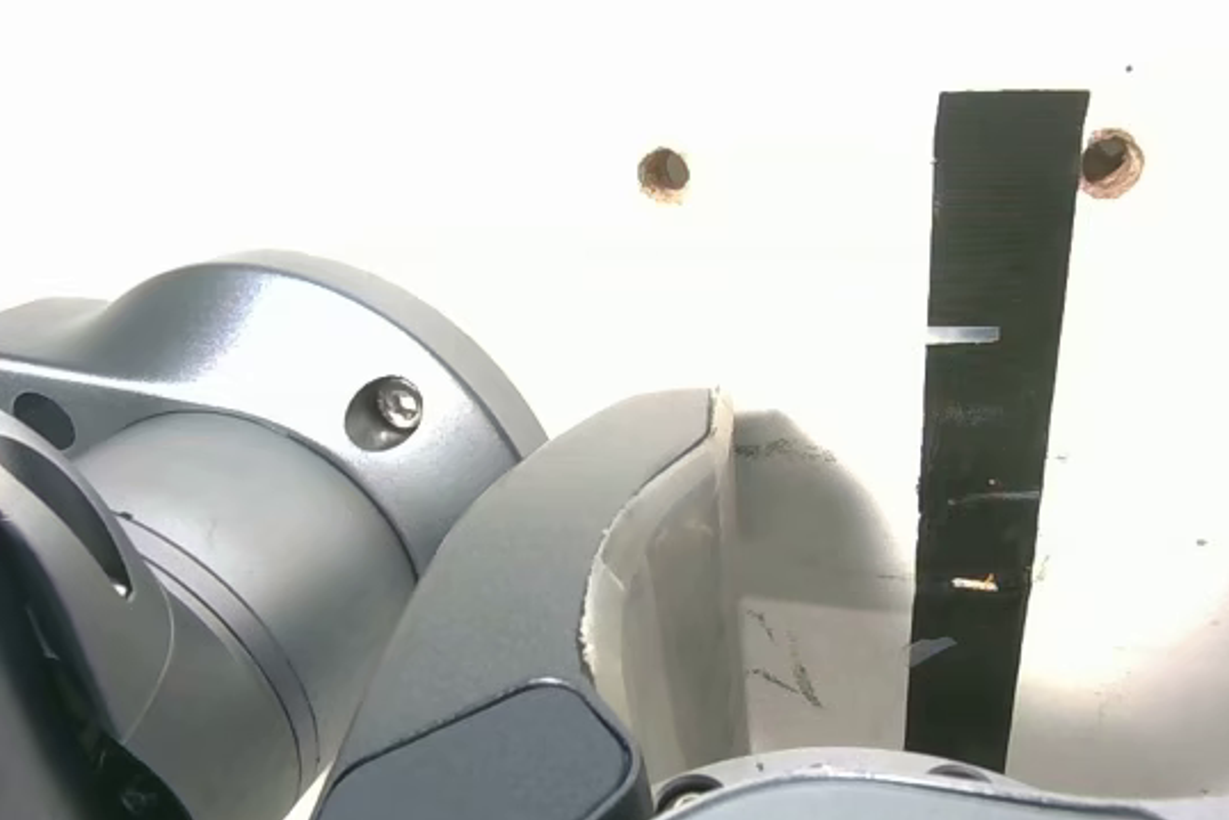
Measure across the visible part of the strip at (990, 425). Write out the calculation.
True span ~ 2.0 cm
Opposite edges: (924, 418), (1046, 432)
Apparent span = sqrt((1046 - 924)**2 + (432 - 418)**2) = 123 px
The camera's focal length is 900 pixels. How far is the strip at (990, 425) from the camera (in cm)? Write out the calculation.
Distance from the camera = focal length * true span / apparent span = 900 * 2.0 / 123 = 14.6 cm
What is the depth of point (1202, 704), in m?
0.16
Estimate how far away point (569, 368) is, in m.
0.16
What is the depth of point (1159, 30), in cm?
11.7
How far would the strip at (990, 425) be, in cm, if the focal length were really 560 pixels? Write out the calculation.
Distance from the camera = focal length * true span / apparent span = 560 * 2.0 / 123 = 9.1 cm
